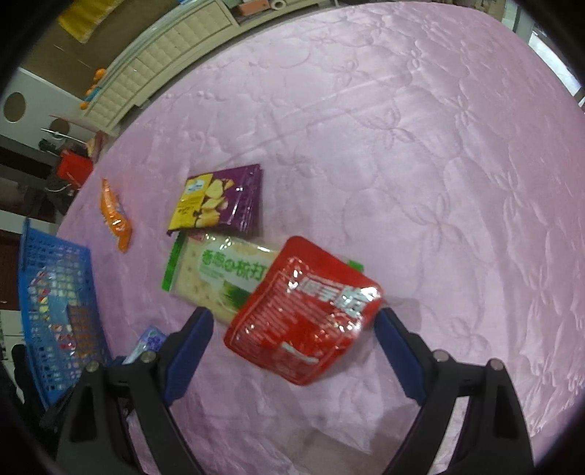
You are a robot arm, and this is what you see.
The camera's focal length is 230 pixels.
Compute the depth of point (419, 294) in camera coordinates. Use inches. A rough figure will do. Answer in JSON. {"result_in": 4}
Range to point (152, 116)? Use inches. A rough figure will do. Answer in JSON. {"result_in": 9}
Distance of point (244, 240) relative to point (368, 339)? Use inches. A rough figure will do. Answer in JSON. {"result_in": 4}
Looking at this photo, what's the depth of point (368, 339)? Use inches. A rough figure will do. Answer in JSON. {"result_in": 5}
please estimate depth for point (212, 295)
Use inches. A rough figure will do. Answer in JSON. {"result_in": 5}
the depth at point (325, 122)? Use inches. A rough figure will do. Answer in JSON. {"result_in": 6}
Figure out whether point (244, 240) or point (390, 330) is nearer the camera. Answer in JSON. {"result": "point (390, 330)"}
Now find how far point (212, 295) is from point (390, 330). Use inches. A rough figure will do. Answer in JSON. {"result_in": 4}
